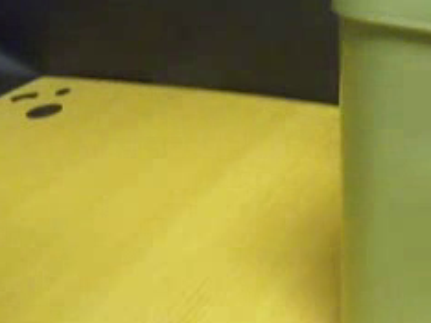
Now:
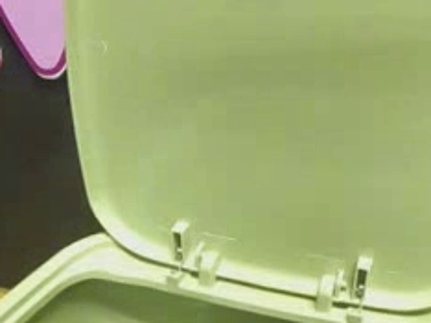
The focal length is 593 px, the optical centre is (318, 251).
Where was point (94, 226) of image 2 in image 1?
[381, 16]
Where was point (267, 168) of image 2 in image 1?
out of view
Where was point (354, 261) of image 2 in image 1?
out of view
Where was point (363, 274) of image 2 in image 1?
out of view
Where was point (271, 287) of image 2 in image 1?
out of view
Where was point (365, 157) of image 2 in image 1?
out of view
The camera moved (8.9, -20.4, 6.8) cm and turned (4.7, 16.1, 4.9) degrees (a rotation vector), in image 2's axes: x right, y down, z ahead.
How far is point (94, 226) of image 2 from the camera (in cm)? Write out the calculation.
In image 1: (381, 16)
Lens distortion: too large to triangulate
Depth ≈ 52.7 cm
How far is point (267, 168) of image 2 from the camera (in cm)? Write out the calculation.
In image 1: out of view, so can't triangulate
Depth ≈ 25.3 cm
